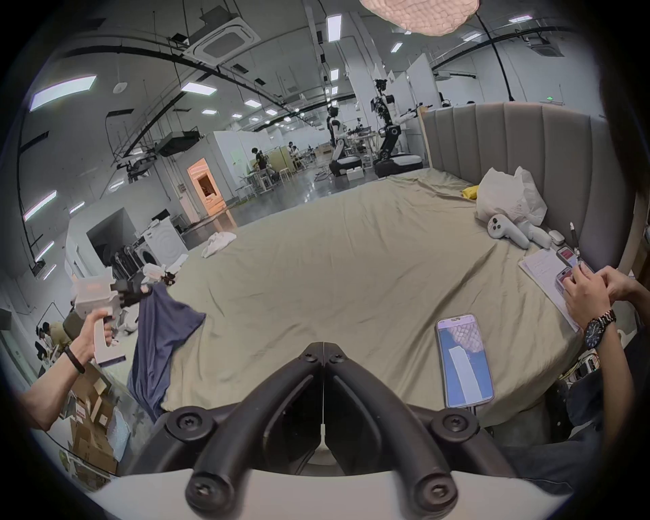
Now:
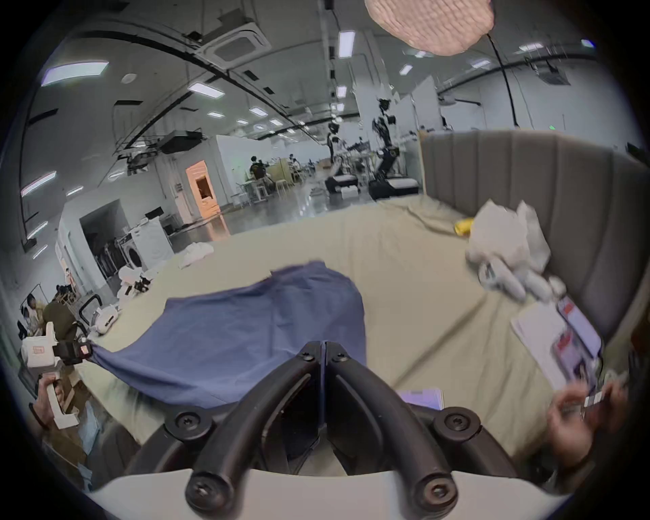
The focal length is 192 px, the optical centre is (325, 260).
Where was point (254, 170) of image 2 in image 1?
[258, 161]
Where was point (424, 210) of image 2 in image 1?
[432, 181]
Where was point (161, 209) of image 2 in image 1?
[167, 211]
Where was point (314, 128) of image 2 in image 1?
[310, 114]
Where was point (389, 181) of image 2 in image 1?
[393, 159]
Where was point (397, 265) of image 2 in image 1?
[416, 227]
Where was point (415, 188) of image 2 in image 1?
[419, 164]
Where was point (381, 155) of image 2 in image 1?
[383, 135]
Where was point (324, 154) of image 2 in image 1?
[323, 138]
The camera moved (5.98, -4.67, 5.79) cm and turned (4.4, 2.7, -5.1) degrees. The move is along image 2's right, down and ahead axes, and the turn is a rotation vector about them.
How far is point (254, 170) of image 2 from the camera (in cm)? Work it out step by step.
Same point in image 1: (258, 161)
Lens distortion: too large to triangulate
Depth ≈ 603.0 cm
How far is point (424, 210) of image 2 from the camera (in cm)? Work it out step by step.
Same point in image 1: (432, 181)
Lens distortion: too large to triangulate
Depth ≈ 75.1 cm
